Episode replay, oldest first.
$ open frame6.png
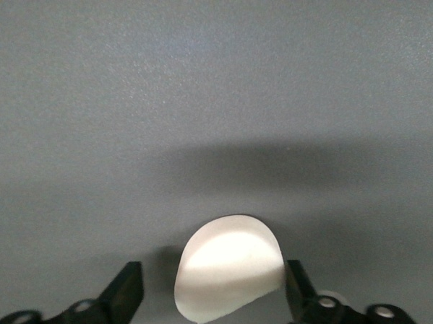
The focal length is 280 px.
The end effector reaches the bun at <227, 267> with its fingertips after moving 0 inches right, 1 inch up and 1 inch back.
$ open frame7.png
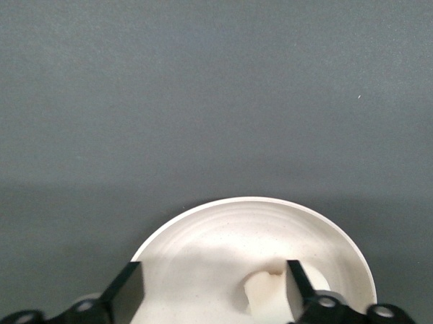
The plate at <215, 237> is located 2 inches from the end effector's fingertips.
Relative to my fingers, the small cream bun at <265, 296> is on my right.
